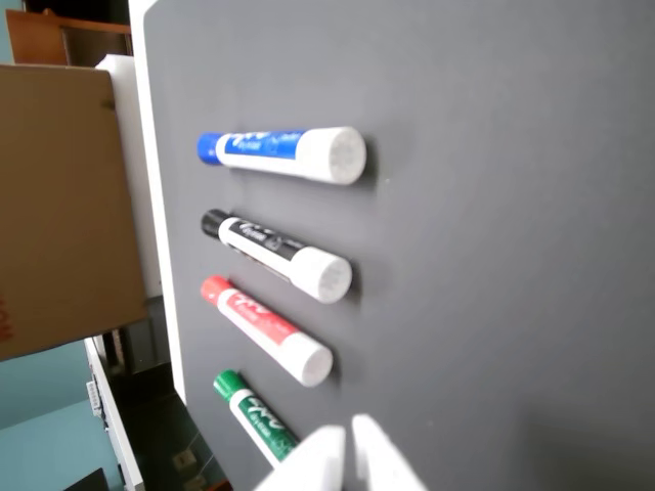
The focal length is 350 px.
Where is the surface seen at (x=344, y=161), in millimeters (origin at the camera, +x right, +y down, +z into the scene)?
(6, -26, 105)

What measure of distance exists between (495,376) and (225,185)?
0.559 ft

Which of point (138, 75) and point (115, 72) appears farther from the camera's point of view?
point (115, 72)

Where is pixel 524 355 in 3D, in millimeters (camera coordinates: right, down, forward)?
(48, 26, 87)

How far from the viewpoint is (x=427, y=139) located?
96mm

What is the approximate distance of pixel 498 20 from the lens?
0.076 meters

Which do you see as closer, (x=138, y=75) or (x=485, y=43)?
(x=485, y=43)

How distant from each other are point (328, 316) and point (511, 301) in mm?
80

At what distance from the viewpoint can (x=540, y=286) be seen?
8.0 cm

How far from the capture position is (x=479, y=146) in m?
0.085

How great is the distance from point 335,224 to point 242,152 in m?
0.050

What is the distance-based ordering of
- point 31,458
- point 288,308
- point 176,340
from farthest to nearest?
point 31,458 → point 176,340 → point 288,308

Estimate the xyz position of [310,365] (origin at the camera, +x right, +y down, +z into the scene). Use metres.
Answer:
(-0.006, 0.047, 0.144)

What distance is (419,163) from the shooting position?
9.9cm

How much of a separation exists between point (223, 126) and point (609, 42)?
0.567 feet

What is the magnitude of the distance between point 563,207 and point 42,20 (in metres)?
1.507

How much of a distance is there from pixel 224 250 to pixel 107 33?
135.4 cm

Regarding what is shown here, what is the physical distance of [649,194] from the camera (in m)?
0.062

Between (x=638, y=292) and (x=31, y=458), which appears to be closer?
(x=638, y=292)

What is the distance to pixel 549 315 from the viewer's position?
8.0 centimetres

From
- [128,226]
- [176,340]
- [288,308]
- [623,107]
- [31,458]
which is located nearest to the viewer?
[623,107]

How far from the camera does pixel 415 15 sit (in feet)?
0.299

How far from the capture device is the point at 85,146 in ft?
1.500
